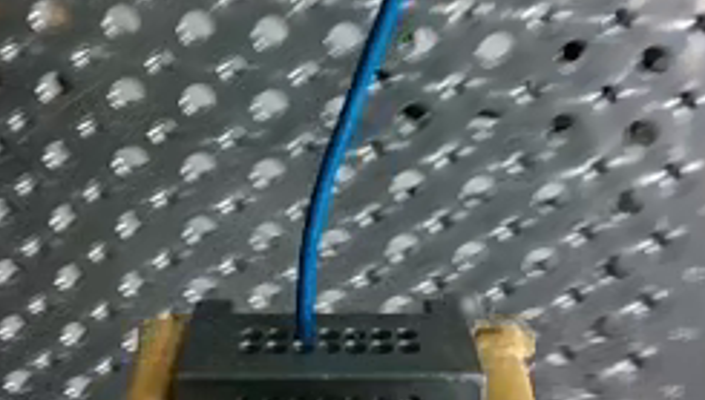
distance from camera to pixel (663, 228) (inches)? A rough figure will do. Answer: 10 in.
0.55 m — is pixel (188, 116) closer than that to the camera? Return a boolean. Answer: True
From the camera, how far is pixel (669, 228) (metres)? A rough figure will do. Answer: 0.24 m.
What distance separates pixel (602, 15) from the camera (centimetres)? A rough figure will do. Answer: 22 cm.
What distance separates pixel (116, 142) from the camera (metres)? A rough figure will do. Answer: 0.25 m.
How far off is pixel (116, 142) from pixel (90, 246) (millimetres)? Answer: 35 mm.
